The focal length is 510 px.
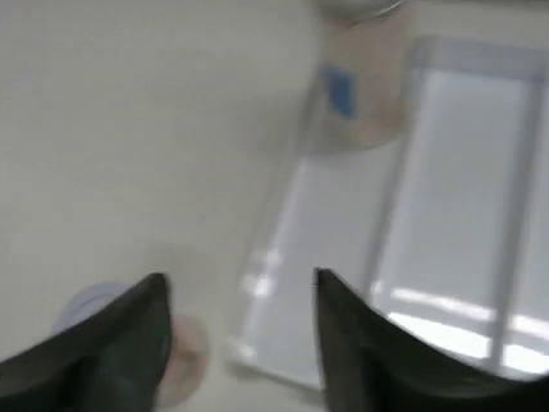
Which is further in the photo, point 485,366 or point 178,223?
point 178,223

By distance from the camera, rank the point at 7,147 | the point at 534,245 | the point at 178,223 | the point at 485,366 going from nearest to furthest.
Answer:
the point at 485,366
the point at 534,245
the point at 178,223
the point at 7,147

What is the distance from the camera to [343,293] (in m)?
0.12

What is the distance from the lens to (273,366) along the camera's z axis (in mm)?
328

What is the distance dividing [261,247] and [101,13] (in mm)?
312

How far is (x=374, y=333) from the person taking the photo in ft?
0.31

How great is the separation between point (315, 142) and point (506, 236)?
0.501 feet

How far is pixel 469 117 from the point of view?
0.38 m

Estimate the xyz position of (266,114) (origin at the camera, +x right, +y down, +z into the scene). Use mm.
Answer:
(-7, -76, 422)

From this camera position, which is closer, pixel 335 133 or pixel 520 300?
pixel 520 300

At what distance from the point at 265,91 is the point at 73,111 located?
0.591ft

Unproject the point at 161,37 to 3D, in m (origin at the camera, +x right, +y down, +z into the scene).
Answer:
(-0.107, -0.160, 0.480)

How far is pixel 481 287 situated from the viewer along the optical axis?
0.33 metres

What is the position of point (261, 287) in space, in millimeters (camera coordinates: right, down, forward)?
(-9, 58, 358)

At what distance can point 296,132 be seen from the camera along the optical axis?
1.341 ft

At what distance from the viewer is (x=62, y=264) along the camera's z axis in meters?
0.40

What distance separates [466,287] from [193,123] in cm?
25.0

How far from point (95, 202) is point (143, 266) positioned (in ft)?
0.25

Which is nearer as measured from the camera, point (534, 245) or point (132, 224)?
point (534, 245)

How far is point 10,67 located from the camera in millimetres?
500

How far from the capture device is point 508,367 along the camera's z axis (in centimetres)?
30.7

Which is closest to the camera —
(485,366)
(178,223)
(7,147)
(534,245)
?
(485,366)

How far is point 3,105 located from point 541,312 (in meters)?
0.49
